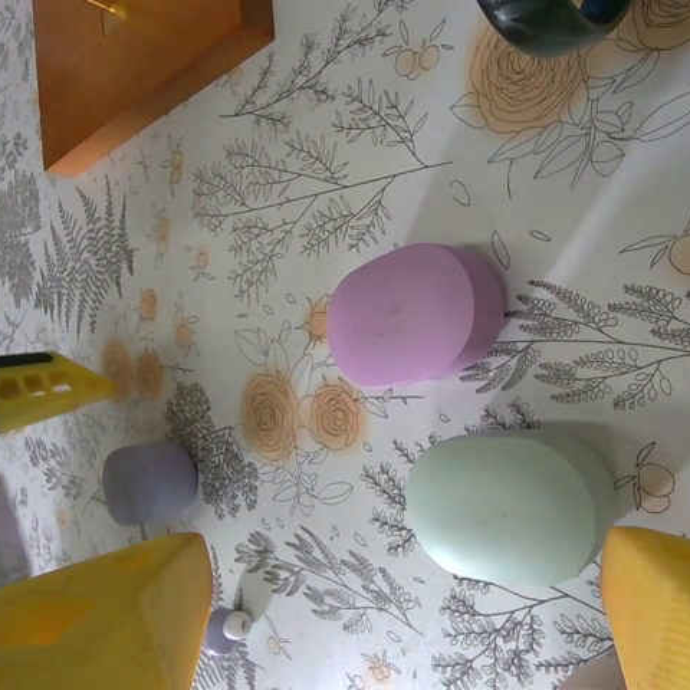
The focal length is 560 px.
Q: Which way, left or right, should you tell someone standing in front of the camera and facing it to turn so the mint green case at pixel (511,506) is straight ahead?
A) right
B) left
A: B
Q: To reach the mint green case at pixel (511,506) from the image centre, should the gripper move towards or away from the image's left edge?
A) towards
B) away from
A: B
